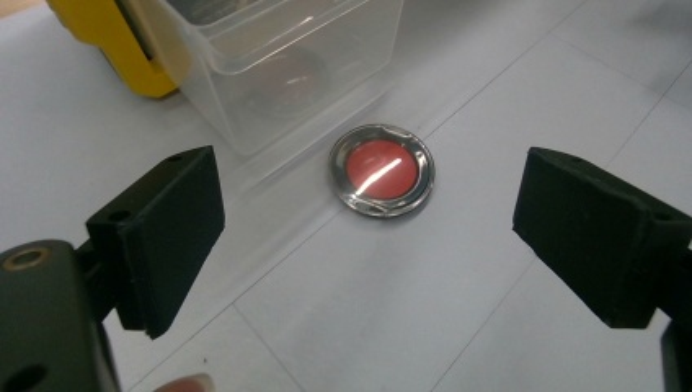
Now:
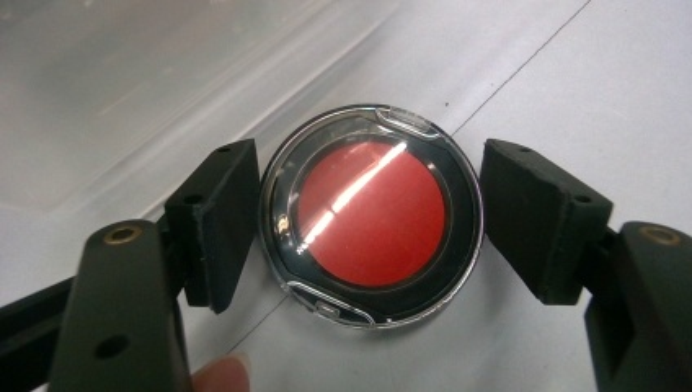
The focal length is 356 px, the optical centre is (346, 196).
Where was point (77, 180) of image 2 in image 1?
[238, 157]
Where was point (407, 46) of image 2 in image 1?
[399, 101]
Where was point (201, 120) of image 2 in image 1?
[298, 132]
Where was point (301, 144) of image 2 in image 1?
[350, 139]
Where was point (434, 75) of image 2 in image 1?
[413, 114]
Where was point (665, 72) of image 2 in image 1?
[528, 115]
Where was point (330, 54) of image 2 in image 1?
[361, 105]
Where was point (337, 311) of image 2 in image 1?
[369, 207]
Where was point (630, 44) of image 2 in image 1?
[511, 102]
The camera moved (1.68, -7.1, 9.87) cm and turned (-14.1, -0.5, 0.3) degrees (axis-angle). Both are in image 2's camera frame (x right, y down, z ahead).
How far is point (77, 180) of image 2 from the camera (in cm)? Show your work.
Same point in image 1: (238, 157)
Lens distortion: small
Without the rotation = (238, 157) rotated by (14.1, 0.5, -0.3) degrees = (235, 65)
Parallax in x = 235 - 77 = 158 px
Pixels from centre = 235 - 346 = -111 px
Depth = (focal length * move right - pixels from centre * move ahead) / parallax = (356 * 1.68 - (-111) * 9.87) / 158 = (598.08 - (-1095.57)) / 158 = 1693.65 / 158 = 10.7 cm
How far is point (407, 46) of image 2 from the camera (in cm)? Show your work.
Same point in image 1: (399, 101)
Lens distortion: small
Without the rotation = (399, 101) rotated by (14.1, 0.5, -0.3) degrees = (407, -2)
Parallax in y = -2 - 46 = -48 px
Pixels from centre = -2 - 196 = -198 px
Depth = (focal length * move down - pixels from centre * move ahead) / parallax = (356 * (-7.1) - (-198) * 9.87) / (-48) = (-2527.6 - (-1954.26)) / (-48) = -573.34 / (-48) = 11.9 cm
